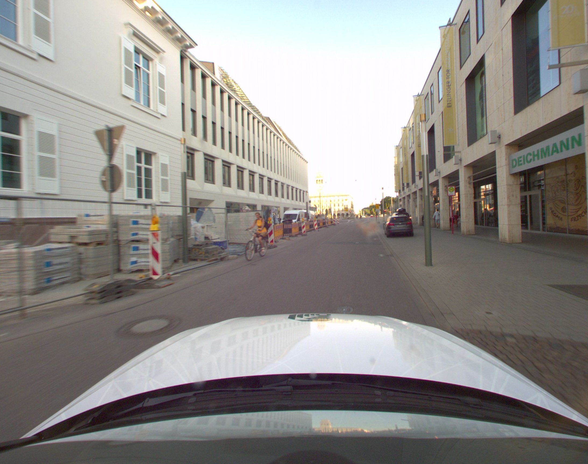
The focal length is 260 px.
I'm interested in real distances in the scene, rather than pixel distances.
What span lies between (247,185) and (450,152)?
18.4m

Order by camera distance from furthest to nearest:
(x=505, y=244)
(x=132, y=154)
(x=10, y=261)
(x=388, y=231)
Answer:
(x=388, y=231), (x=132, y=154), (x=505, y=244), (x=10, y=261)

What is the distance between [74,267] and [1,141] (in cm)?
592

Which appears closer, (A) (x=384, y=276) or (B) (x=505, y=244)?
(A) (x=384, y=276)

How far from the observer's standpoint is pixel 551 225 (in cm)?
1290

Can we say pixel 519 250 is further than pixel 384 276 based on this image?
Yes

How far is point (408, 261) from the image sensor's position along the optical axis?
27.7 feet

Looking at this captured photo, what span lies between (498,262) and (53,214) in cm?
1523

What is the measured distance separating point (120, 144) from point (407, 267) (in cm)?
766

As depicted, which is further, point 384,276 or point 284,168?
point 284,168

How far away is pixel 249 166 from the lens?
27.2 m

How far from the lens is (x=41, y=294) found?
608cm

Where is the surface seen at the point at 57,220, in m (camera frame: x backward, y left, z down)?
(-10.29, 8.92, -0.46)

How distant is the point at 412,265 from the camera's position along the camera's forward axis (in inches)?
307

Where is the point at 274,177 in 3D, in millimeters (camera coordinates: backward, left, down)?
(-34427, 2564, -7195)

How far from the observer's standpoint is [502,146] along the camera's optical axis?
1100 centimetres

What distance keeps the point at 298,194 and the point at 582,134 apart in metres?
40.6

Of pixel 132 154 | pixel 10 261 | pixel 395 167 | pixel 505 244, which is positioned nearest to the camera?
pixel 10 261

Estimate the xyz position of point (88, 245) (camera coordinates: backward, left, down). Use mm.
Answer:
(-7381, 5542, 349)

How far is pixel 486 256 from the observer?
8323 mm

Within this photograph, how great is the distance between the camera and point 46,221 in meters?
9.93

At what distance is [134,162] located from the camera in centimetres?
1335

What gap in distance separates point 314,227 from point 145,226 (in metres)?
24.0
